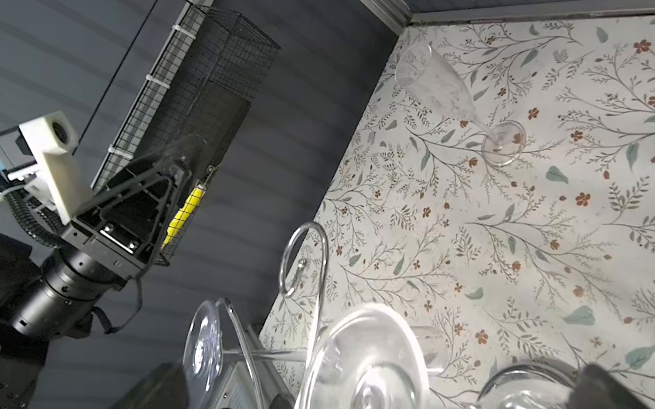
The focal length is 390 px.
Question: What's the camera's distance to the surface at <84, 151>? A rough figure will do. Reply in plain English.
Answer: Looking through the camera, the surface at <84, 151> is about 68 cm away.

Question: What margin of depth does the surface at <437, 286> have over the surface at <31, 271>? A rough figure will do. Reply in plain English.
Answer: From the camera, the surface at <437, 286> is more distant than the surface at <31, 271> by 18 cm.

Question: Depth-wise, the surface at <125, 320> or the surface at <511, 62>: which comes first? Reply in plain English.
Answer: Between the surface at <125, 320> and the surface at <511, 62>, the one closer to the camera is the surface at <511, 62>.

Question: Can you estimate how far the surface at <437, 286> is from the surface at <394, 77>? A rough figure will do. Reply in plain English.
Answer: The distance separating the surface at <394, 77> and the surface at <437, 286> is roughly 43 cm.

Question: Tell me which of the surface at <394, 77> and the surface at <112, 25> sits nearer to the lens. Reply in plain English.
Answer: Comparing how far the surface at <394, 77> and the surface at <112, 25> are from the camera, the nearer is the surface at <112, 25>.

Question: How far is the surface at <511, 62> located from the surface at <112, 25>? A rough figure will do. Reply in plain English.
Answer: The Euclidean distance from the surface at <511, 62> to the surface at <112, 25> measures 63 cm.

